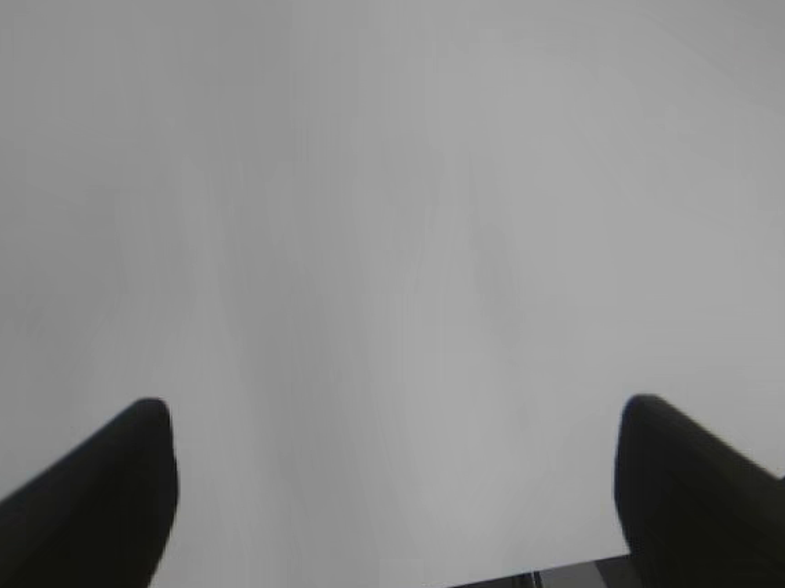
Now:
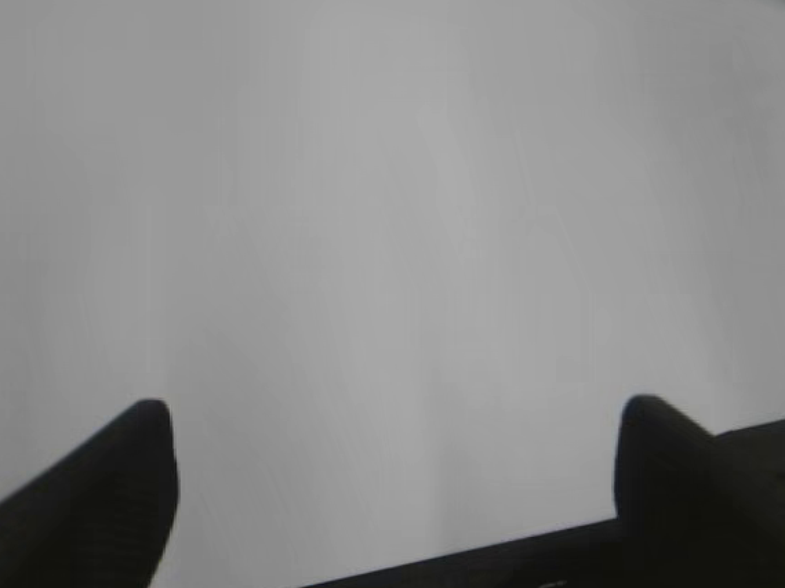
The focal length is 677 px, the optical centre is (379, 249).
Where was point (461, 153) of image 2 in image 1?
[534, 122]
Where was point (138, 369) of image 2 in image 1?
[190, 393]
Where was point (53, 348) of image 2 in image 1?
[98, 372]
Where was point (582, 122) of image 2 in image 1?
[694, 68]
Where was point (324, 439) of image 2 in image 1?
[390, 465]
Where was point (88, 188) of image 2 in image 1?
[97, 184]
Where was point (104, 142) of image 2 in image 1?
[102, 123]
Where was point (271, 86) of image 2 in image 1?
[290, 33]
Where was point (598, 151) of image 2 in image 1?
[711, 111]
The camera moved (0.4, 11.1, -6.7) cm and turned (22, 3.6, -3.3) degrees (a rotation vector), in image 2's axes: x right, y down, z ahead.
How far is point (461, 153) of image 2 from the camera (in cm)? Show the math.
Same point in image 1: (534, 122)
Lens distortion: small
Without the rotation = (534, 122) rotated by (-22, -3.6, 3.3) degrees = (489, 393)
Shift in y = 393 - 153 = 240 px
Pixels from centre = 393 - 249 = 144 px
Depth = (focal length · move down - pixels from centre · move ahead) / shift = (677 · 11.1 - 144 · (-6.7)) / 240 = (7514.7 - (-964.8)) / 240 = 8479.5 / 240 = 35.3 cm
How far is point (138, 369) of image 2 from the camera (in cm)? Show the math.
Same point in image 1: (190, 393)
Lens distortion: small
Without the rotation = (190, 393) rotated by (-22, -3.6, 3.3) degrees = (86, 697)
Shift in y = 697 - 369 = 328 px
Pixels from centre = 697 - 249 = 448 px
Depth = (focal length · move down - pixels from centre · move ahead) / shift = (677 · 11.1 - 448 · (-6.7)) / 328 = (7514.7 - (-3001.6)) / 328 = 10516.3 / 328 = 32.1 cm
